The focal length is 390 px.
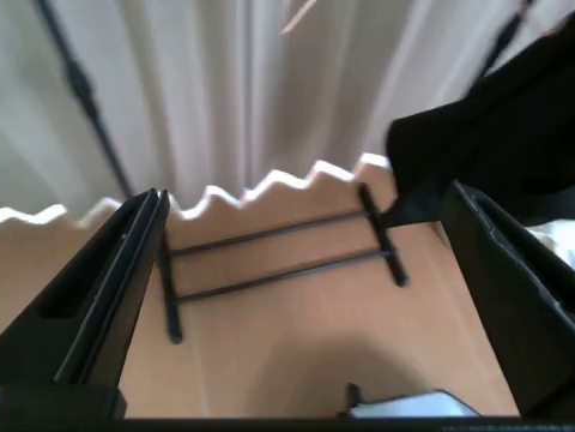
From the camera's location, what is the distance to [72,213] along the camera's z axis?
1286 millimetres

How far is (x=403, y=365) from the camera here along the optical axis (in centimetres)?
119.4

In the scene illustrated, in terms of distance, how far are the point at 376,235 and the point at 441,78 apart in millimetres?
553

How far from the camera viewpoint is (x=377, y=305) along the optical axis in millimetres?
1285

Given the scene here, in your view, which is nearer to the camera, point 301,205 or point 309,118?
point 309,118

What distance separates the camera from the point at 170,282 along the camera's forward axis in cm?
123.2

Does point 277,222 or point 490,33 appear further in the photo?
point 277,222

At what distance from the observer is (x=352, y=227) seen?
1421 mm

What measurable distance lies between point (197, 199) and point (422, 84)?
832 millimetres

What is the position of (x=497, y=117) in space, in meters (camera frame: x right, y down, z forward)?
(0.280, -0.132, 0.527)

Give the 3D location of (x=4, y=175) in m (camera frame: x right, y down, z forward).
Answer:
(-0.827, -0.117, 1.096)

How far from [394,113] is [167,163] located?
2.532 ft

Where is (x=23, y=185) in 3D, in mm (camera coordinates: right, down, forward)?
(-809, -94, 1154)

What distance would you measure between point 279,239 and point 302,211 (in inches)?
5.60

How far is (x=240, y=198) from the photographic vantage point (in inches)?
54.74

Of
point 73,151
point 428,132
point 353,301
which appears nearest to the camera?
point 428,132

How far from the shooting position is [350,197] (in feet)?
4.876

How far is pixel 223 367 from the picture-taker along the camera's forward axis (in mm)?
1143

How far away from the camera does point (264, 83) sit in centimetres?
98.5

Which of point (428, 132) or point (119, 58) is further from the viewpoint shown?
point (119, 58)

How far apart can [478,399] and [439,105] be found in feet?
2.999

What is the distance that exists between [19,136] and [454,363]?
1.384m

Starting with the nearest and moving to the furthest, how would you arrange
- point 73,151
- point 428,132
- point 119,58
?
point 428,132
point 119,58
point 73,151
